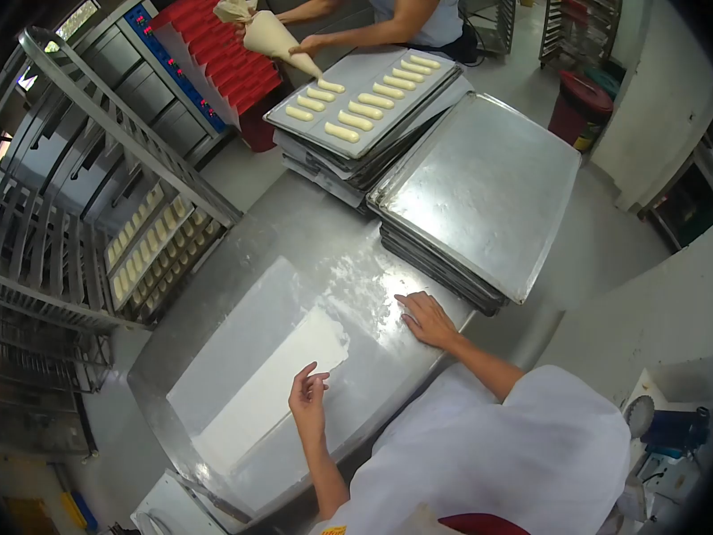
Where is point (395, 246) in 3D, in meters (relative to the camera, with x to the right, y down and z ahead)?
(0.090, -0.050, 0.629)

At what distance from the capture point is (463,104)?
1.862 feet

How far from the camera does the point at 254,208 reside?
31.22 inches

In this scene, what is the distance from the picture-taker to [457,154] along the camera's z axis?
528 mm

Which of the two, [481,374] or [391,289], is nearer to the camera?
[481,374]

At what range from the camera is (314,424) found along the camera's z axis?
1.277 feet

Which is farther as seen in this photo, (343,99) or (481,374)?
(343,99)

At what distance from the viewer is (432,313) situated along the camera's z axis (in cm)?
54.5

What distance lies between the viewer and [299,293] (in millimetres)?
673

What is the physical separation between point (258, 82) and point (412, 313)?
1623 millimetres

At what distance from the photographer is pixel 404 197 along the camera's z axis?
0.514 m

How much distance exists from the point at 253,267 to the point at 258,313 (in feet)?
0.439

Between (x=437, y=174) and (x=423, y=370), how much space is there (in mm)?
415

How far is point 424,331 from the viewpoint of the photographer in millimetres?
545

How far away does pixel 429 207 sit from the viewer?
500mm

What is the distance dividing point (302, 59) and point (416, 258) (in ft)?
2.001

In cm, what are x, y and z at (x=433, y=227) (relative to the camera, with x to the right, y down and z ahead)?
(14.3, -7.3, 48.5)

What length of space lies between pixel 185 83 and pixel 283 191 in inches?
61.55

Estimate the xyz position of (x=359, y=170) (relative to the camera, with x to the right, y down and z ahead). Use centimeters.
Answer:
(0.7, -20.5, 55.1)

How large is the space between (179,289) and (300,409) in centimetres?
62.0
